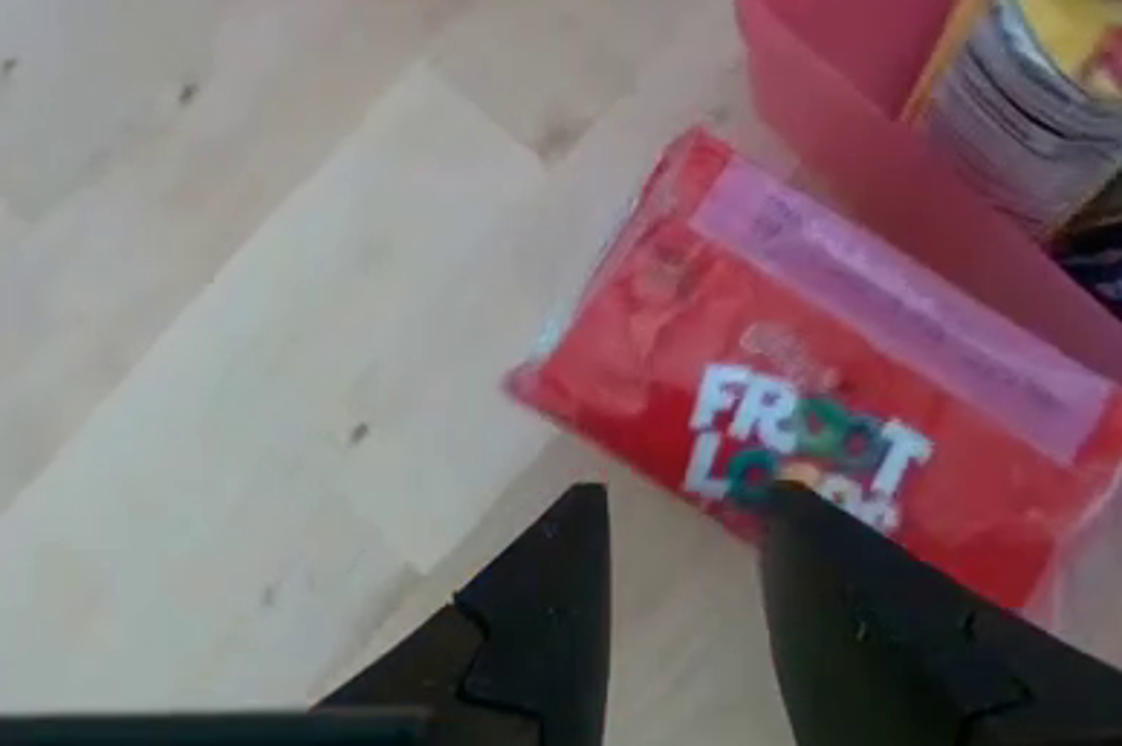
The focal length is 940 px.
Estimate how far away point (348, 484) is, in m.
0.235
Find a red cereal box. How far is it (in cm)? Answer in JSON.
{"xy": [767, 357], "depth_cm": 11.2}
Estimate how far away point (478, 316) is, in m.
0.236
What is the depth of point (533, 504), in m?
0.232
